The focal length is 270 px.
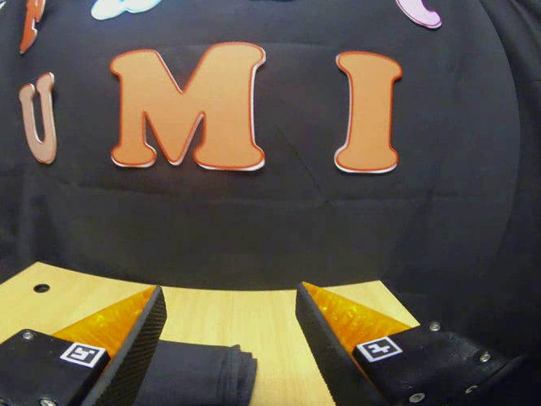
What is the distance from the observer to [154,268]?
652 mm

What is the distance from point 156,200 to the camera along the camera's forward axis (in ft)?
1.889

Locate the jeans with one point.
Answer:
(197, 384)

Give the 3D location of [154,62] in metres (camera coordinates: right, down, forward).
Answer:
(-0.244, -0.350, 0.449)

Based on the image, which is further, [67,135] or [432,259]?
[432,259]

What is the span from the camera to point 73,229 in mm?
606

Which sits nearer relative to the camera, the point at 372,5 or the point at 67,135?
the point at 372,5

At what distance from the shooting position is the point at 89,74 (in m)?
0.444

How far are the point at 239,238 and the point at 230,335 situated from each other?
0.871ft

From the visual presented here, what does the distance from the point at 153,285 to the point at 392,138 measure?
77.7 cm

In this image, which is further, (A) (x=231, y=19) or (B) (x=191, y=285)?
(B) (x=191, y=285)

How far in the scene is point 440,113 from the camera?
1.725 feet

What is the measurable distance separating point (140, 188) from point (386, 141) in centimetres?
59.2

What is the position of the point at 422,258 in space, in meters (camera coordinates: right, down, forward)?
(0.476, 0.202, 0.684)

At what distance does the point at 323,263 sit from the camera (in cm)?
66.6

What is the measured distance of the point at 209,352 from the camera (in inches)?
17.10

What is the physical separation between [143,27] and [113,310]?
0.648 meters

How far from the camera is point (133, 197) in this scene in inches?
22.47
